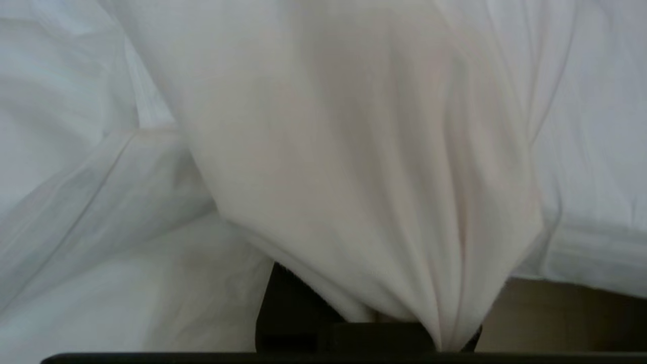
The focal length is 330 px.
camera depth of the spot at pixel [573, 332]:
33.3 inches
